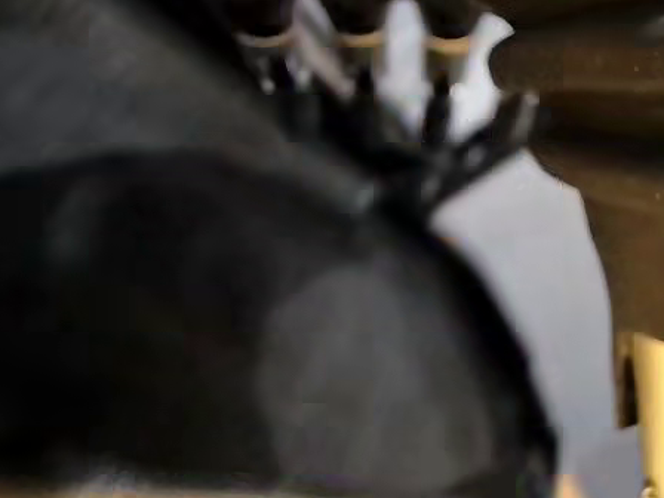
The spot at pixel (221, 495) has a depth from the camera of 88 mm.
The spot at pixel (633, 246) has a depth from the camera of 52 mm.
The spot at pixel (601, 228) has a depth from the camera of 58 mm.
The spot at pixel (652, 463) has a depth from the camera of 71 mm.
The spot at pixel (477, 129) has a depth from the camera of 203 mm.
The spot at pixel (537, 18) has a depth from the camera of 58 mm.
